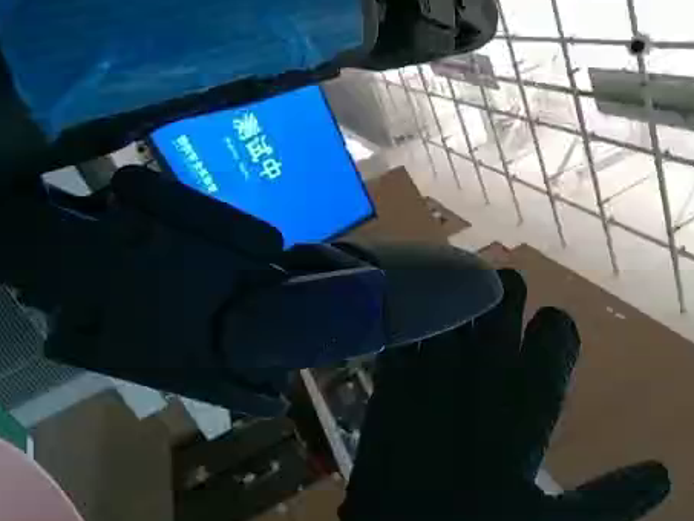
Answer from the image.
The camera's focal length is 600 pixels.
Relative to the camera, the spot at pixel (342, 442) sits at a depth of 320.7 cm.
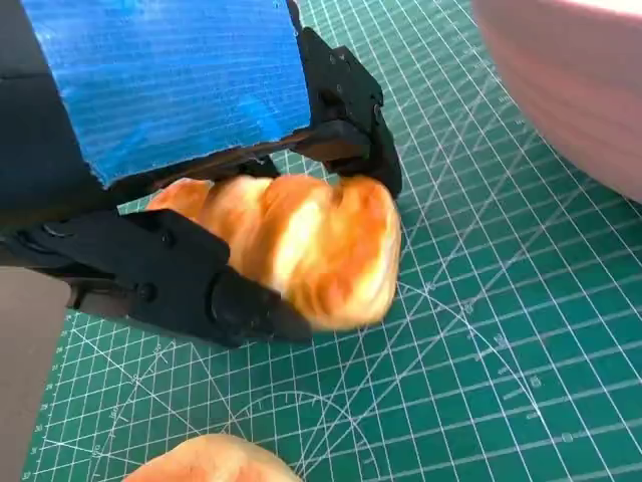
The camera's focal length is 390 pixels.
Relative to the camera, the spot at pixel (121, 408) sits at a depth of 17.6 cm.
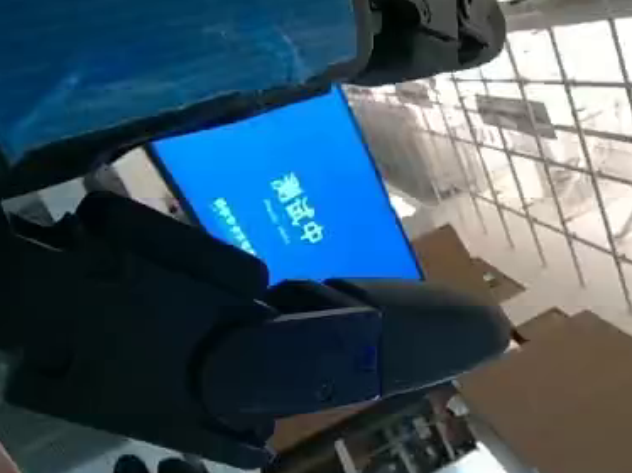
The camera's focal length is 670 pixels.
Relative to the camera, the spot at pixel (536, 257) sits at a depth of 505.3 cm.
